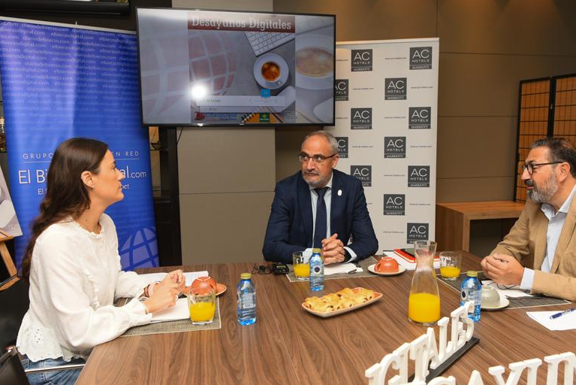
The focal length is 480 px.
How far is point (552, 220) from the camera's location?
7.20 feet

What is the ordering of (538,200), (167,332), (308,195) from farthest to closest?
(308,195) → (538,200) → (167,332)

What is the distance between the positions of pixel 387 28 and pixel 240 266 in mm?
3356

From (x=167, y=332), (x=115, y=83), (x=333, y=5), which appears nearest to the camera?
(x=167, y=332)

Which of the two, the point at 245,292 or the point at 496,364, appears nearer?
the point at 496,364

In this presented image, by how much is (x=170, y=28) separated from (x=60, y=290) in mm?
2673

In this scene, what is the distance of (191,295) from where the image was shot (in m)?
1.63

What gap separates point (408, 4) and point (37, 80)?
3370 millimetres

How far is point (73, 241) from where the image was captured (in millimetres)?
1676

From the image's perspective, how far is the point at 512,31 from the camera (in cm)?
497

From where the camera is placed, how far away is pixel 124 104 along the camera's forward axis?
3.97 metres

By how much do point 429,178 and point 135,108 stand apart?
2576 mm

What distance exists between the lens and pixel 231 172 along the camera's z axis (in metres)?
4.07

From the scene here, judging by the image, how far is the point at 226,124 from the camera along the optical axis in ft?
12.8

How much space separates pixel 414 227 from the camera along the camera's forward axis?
4.35 metres

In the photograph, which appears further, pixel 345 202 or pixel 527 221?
pixel 345 202

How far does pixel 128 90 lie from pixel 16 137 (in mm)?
868

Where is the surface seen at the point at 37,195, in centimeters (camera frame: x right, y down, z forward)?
(-182, 3, 367)

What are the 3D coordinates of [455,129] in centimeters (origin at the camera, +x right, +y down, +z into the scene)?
(176, -66, 499)

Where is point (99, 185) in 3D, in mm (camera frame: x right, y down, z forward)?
(-698, -26, 1852)

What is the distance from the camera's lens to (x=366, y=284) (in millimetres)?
2004

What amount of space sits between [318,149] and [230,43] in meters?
1.59
